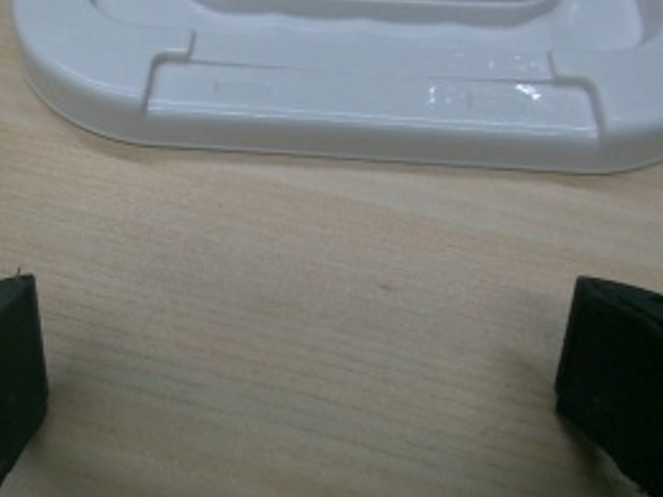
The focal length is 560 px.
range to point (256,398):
0.10 m
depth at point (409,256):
0.11 m
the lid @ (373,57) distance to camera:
0.13 m
